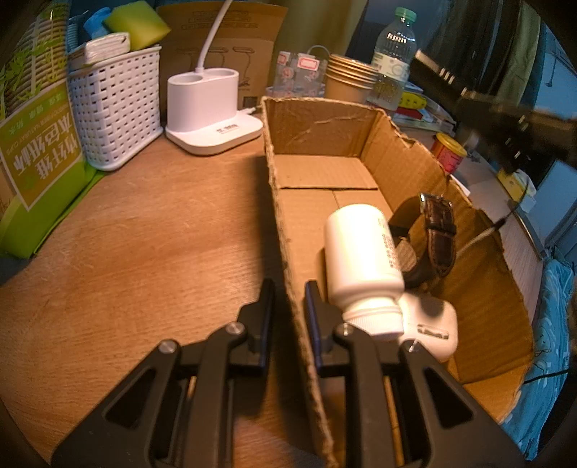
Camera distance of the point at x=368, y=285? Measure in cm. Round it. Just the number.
10
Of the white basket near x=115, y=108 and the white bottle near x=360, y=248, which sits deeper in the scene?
white basket
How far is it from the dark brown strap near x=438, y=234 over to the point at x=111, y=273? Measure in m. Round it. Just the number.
0.20
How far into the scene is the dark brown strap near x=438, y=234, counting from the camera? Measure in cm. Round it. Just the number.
10
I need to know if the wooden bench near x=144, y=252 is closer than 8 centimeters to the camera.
no
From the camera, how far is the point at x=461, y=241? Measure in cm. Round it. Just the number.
12
